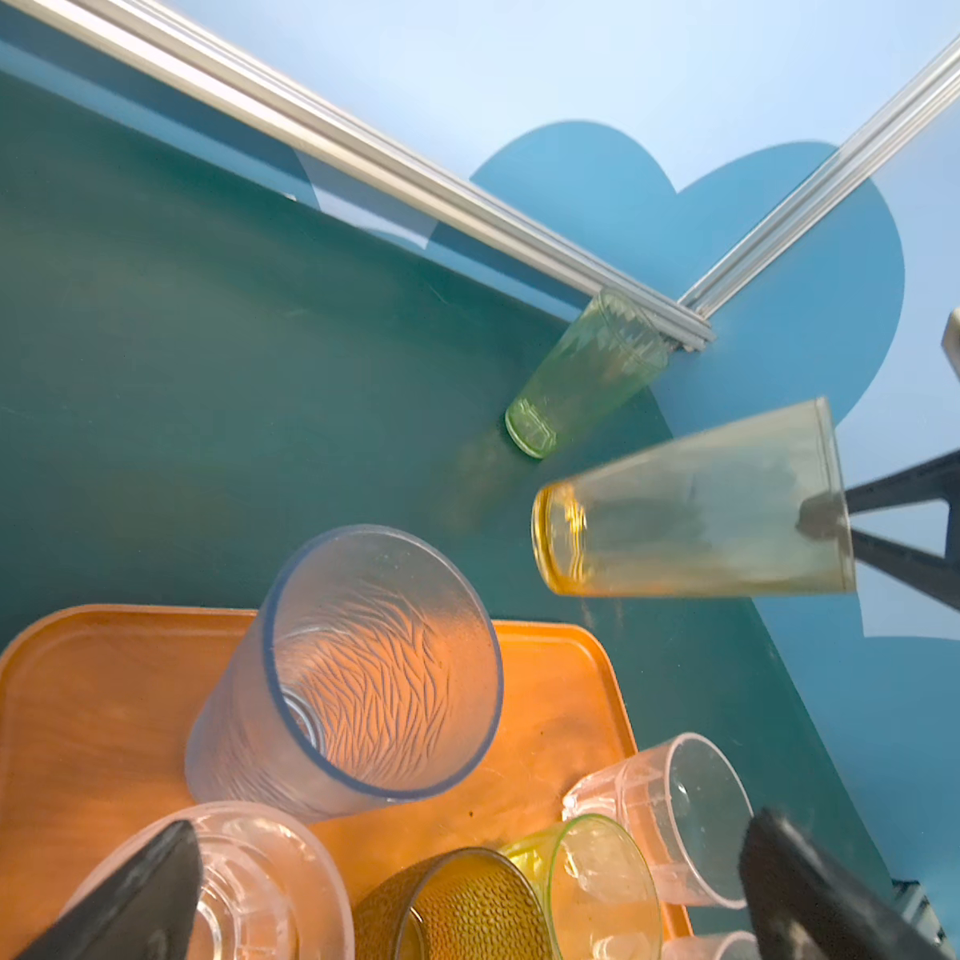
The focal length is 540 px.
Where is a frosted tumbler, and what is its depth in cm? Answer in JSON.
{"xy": [682, 522], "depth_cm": 26.0}
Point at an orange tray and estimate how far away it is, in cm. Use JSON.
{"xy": [105, 678], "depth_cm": 23.3}
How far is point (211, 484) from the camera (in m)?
0.30
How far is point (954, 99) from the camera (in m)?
0.59
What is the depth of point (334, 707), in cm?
26.1
